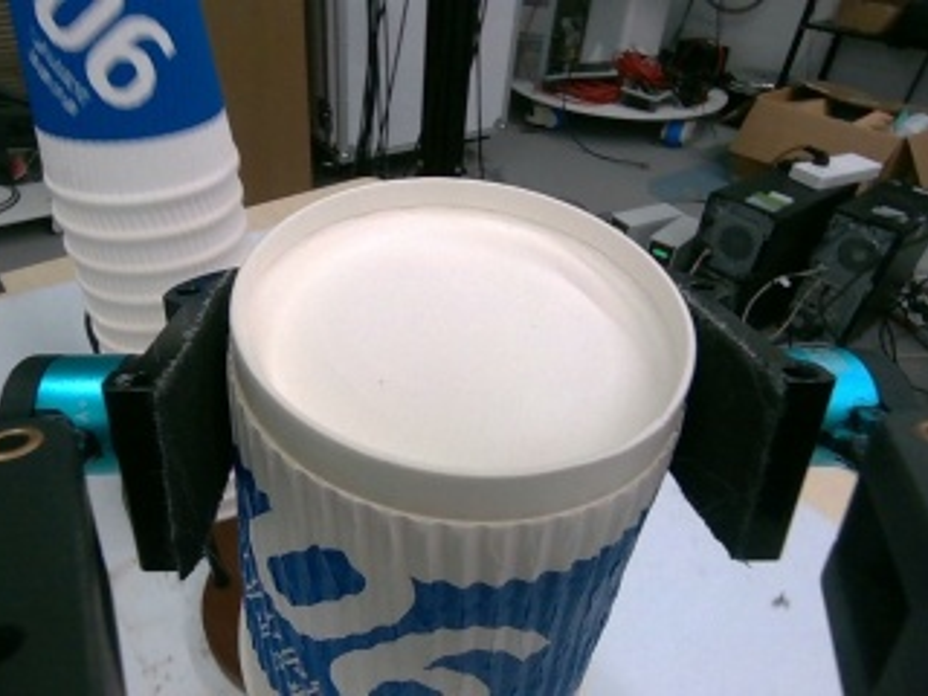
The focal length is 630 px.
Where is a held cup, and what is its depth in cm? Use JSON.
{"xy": [456, 378], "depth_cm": 7.9}
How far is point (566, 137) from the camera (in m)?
2.847
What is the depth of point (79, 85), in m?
0.217
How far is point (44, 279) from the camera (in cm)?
58.3
